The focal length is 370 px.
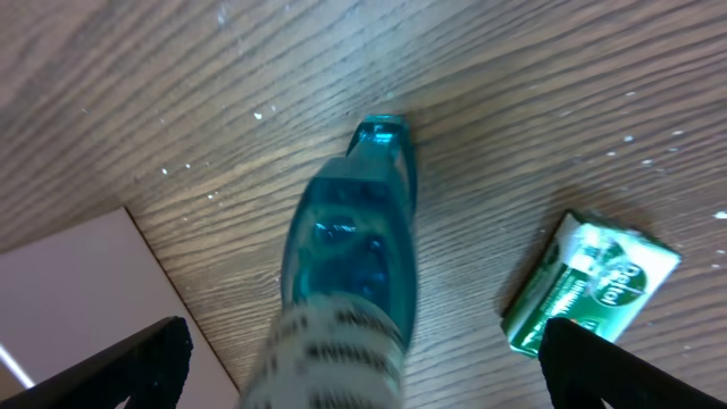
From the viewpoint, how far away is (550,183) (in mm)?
209

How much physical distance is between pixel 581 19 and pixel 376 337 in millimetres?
189

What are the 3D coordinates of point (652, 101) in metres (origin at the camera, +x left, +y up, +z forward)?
(-0.150, 0.052, 0.188)

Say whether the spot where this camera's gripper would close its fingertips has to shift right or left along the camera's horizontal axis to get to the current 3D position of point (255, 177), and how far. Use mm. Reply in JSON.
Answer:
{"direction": "left", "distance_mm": 66}

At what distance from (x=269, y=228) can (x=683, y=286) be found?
0.258m

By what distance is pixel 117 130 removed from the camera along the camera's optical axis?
0.232 meters

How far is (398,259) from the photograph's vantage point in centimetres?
9.0

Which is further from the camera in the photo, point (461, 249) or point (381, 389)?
point (461, 249)

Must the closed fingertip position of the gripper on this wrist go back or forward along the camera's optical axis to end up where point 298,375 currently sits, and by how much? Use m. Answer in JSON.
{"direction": "back", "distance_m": 0.029}

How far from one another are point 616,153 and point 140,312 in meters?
0.301

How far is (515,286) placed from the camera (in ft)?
0.769

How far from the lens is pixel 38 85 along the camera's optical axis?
22.9cm

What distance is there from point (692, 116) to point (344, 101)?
18.1 cm

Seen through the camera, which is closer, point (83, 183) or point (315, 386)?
point (315, 386)

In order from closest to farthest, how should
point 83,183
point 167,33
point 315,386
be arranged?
point 315,386, point 167,33, point 83,183

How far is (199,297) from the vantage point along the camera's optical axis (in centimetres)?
27.1

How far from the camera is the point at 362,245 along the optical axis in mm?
87

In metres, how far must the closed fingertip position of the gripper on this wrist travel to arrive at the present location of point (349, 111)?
0.144

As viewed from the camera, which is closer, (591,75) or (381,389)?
(381,389)

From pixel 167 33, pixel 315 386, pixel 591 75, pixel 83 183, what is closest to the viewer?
pixel 315 386

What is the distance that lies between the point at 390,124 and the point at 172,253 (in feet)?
0.591

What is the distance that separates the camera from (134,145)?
0.235m

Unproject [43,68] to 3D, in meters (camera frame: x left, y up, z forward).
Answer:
(0.195, 0.083, 0.224)

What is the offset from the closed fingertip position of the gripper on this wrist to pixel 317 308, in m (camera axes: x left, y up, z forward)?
(0.009, 0.012, -0.015)

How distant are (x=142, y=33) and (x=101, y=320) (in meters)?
0.167

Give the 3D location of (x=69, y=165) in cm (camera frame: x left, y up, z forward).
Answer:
(19.6, 2.5, 24.6)

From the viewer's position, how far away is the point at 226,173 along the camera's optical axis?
9.17 inches
